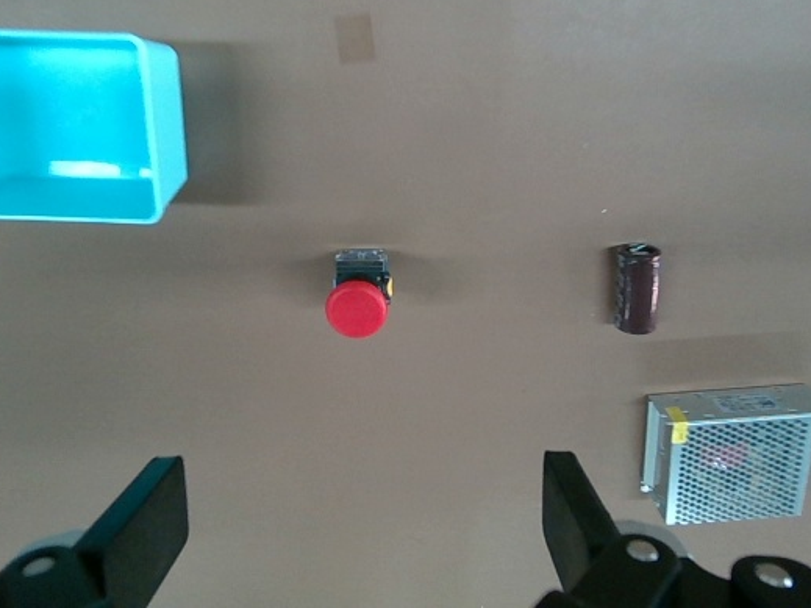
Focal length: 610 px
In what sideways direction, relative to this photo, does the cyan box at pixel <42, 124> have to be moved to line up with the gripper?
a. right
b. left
a
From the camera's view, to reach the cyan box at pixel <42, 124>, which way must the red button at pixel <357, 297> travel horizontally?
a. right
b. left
b
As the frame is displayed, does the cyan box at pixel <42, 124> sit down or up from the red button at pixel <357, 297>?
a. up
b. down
a
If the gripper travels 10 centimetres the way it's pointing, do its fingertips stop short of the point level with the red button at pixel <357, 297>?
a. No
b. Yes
b
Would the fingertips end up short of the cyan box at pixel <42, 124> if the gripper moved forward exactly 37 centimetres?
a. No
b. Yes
a
